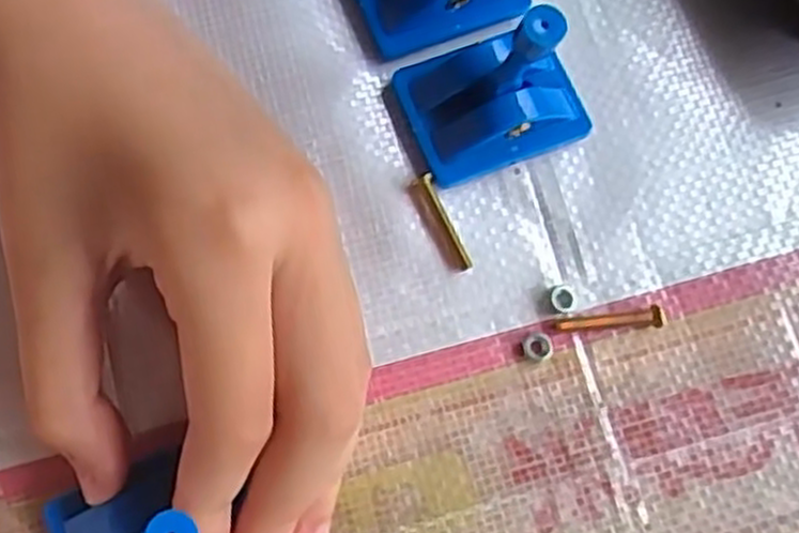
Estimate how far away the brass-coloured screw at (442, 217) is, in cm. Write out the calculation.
Endpoints: (418, 177), (465, 273)
True size ~ 2.7 cm
Apparent size = sqrt((465 - 418)**2 + (273 - 177)**2) = 107 px
Focal length ~ 830 px
Depth = focal length * true size / apparent size = 830 * 2.7 / 107 = 20.9 cm
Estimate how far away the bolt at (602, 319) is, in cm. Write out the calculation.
Endpoints: (552, 324), (666, 316)
True size ~ 2.8 cm
Apparent size = sqrt((666 - 552)**2 + (324 - 316)**2) = 114 px
Depth = focal length * true size / apparent size = 830 * 2.8 / 114 = 20.4 cm
